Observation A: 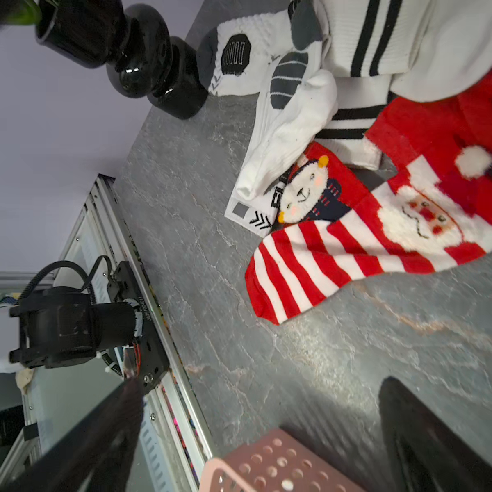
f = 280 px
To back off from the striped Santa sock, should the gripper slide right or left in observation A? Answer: left
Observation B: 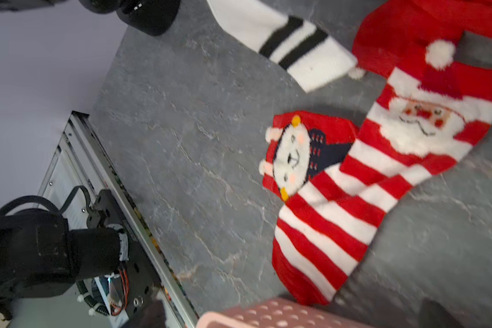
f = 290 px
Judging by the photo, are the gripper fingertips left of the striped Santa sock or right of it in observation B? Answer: left
